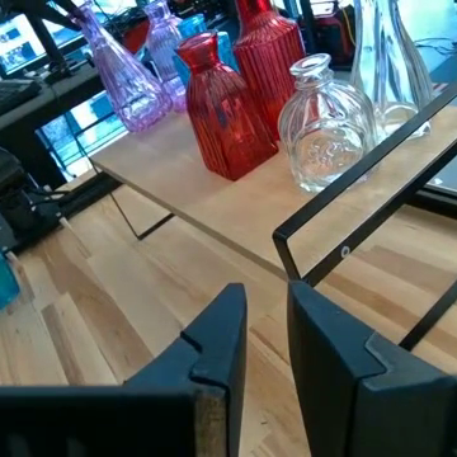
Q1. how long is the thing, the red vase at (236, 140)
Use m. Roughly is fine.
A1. 0.11 m

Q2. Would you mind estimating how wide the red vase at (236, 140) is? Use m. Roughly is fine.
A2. 0.05 m

